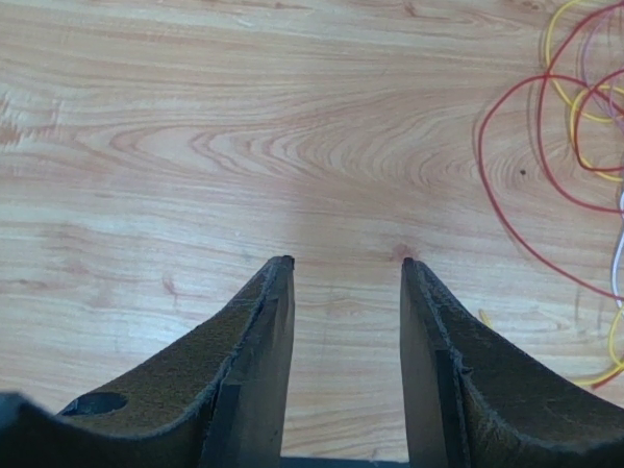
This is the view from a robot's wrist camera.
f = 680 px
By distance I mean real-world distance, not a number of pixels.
the spot at pixel <147, 22>–the spot at pixel <52, 208> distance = 11cm
depth difference (the spot at pixel <67, 402> farther than the spot at pixel <95, 452>) = 33cm
the spot at pixel <95, 452> to the spot at pixel <382, 427> straight line = 36cm
camera depth of the spot at pixel <291, 35> = 38cm
distance camera to the spot at pixel <52, 208> = 37cm
